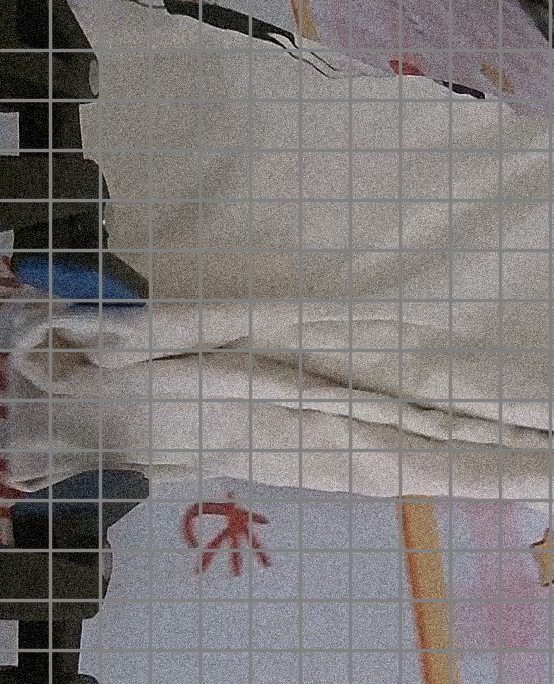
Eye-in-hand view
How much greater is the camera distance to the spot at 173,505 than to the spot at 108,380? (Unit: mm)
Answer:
41 mm
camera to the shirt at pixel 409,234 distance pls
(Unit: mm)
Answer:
210 mm
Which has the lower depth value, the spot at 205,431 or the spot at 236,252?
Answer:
the spot at 205,431
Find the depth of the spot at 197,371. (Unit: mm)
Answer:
144 mm
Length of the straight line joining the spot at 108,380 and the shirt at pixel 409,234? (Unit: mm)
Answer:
119 mm
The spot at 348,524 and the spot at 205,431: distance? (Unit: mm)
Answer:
75 mm
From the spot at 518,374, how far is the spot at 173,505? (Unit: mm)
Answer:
129 mm
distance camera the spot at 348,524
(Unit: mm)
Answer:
197 mm
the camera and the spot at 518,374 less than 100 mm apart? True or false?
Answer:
false
